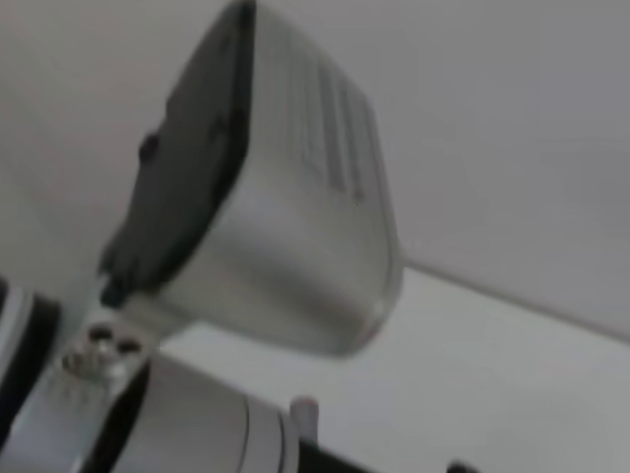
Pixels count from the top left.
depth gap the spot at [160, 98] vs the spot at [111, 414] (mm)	526
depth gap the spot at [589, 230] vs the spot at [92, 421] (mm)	262
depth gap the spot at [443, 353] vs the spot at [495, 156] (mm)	116
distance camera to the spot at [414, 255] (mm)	622
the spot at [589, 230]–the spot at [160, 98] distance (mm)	390
